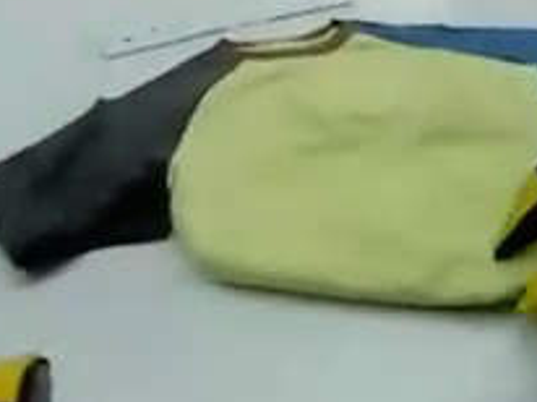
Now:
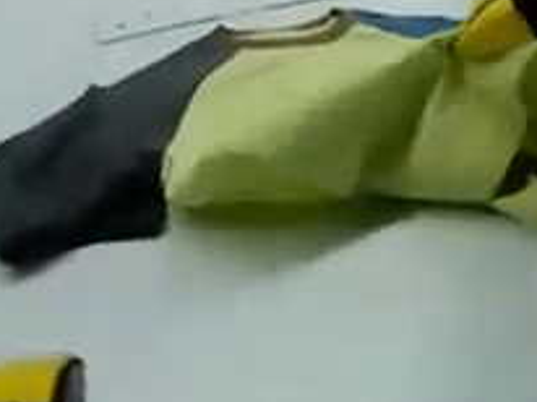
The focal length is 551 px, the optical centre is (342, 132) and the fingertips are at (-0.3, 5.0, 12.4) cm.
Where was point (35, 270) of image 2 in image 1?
[46, 274]
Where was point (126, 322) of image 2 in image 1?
[135, 323]
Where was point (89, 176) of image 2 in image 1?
[98, 184]
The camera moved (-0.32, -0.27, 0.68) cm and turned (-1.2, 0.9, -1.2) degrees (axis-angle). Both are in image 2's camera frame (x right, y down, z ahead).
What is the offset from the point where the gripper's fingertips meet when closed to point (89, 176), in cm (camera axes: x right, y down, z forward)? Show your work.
Match in image 1: (98, 184)
Lens distortion: too large to triangulate
Estimated depth ≈ 29.8 cm
Right of the camera ≈ -14.8 cm
Down from the camera ≈ 2.6 cm
Offset = (right, down, depth) − fingertips = (-14.8, 2.6, 29.8) − (-0.3, 5.0, 12.4) = (-14.5, -2.4, 17.4) cm
Between the fingers? no
